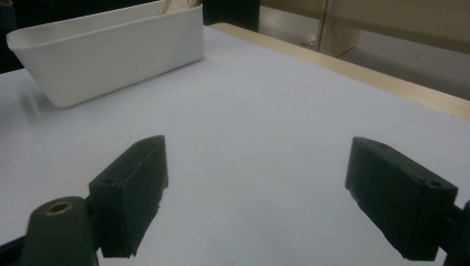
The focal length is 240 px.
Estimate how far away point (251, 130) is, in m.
0.300
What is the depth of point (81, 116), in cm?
33.4
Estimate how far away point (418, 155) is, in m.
0.254
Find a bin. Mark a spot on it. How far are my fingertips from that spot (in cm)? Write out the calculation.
Where the fingertips would meet: pixel (253, 147), depth ≈ 11.2 cm
Bin: pixel (122, 50), depth ≈ 35.5 cm
Ahead = object depth − fingertip depth = 35.5 − 11.2 = 24.3 cm
Right of the fingertips ≈ -17.5 cm
Down from the fingertips ≈ -12.9 cm
Straight-line distance = √(ahead² + right² + down²) = √(24.3² + (-17.5)² + (-12.9)²) = 32.6 cm
